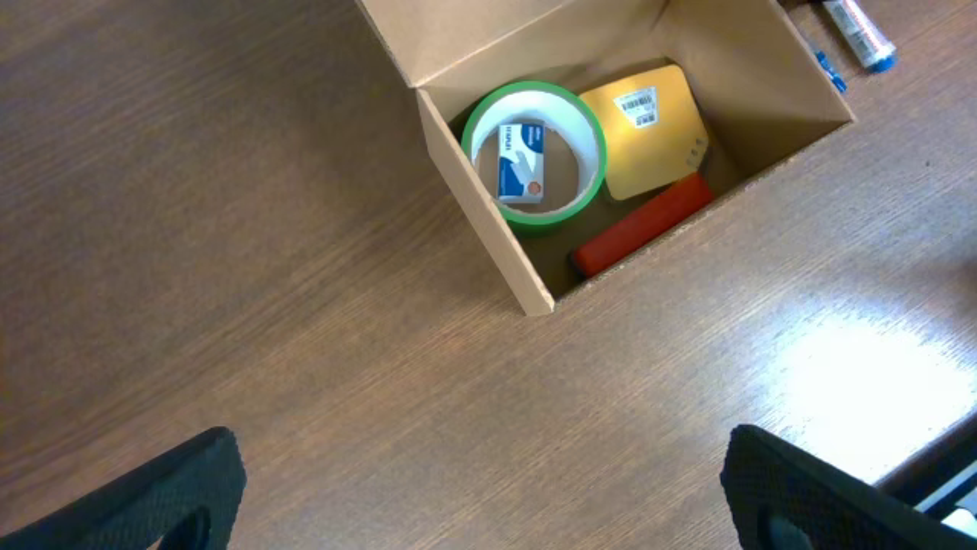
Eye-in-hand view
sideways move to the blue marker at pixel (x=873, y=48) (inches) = 11 to the right
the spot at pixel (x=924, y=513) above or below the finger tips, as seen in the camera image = below
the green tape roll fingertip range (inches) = 10
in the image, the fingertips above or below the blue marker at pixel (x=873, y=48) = below
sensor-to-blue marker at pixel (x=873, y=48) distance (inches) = 14
